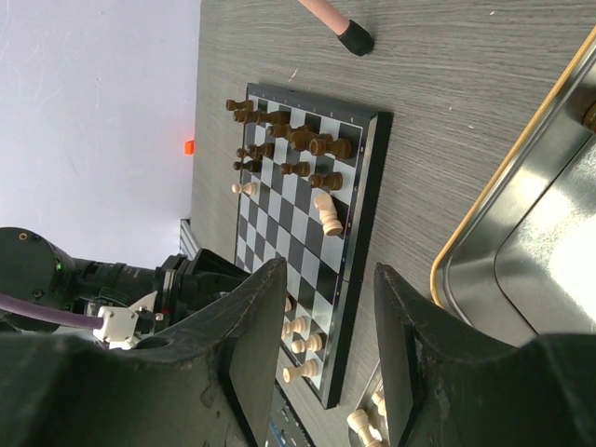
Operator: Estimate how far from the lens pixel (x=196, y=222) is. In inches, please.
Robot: 34.5 in
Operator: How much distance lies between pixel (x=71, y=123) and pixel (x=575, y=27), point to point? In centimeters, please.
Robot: 85.8 cm
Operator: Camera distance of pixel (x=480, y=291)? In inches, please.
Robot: 8.6 in
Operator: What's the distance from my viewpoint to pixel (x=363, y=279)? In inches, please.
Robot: 13.7 in
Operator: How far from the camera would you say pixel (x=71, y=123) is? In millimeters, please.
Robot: 816 mm
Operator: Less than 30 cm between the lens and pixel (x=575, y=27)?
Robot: yes
